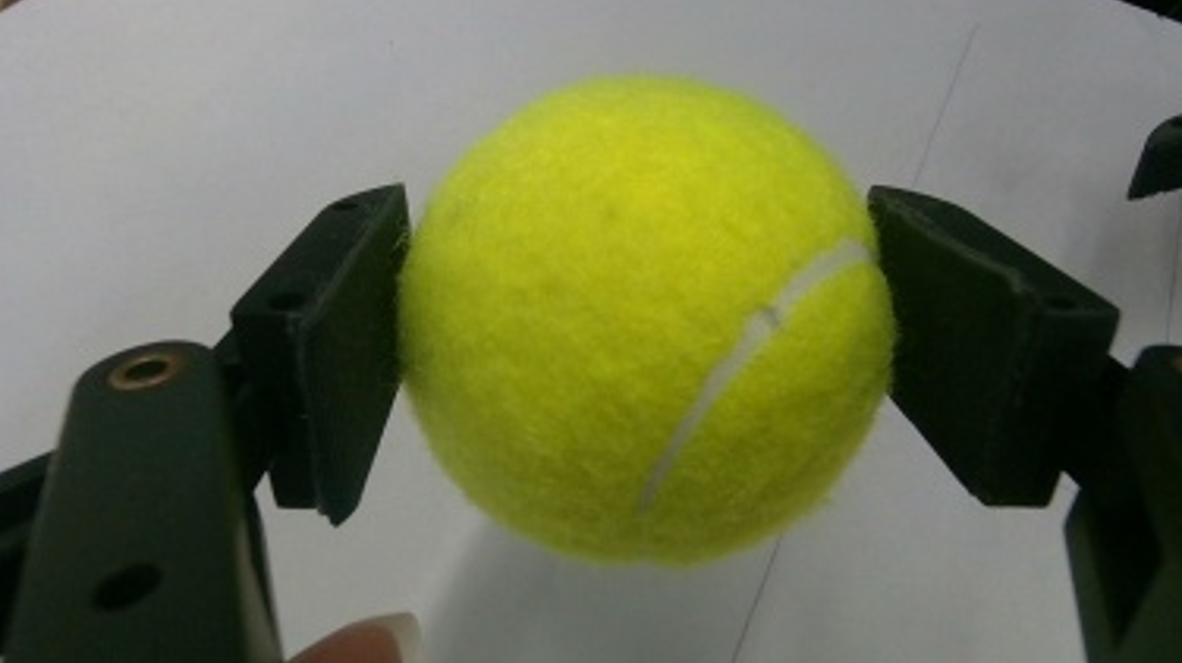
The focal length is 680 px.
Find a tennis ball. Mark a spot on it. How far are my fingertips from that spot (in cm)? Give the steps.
Where the fingertips would meet: at (621, 262), depth ≈ 10.8 cm
Tennis ball: at (649, 309), depth ≈ 7.8 cm
Ahead = object depth - fingertip depth = 7.8 - 10.8 = -3.0 cm
Right of the fingertips ≈ 0.2 cm
Down from the fingertips ≈ 0.7 cm
Distance = √(ahead² + right² + down²) = √((-3.0)² + 0.2² + 0.7²) = 3.1 cm
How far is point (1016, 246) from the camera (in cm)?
8.7
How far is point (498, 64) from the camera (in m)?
0.248
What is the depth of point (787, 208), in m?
0.085
